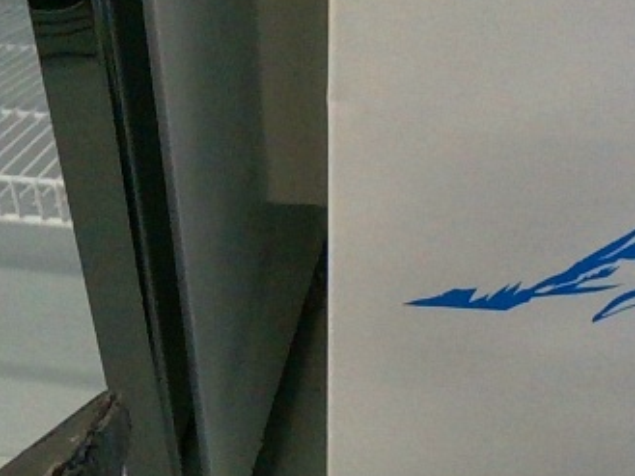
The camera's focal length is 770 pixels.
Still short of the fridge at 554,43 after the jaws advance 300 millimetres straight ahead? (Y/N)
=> N.
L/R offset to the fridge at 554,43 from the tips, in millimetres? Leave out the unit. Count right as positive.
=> +59
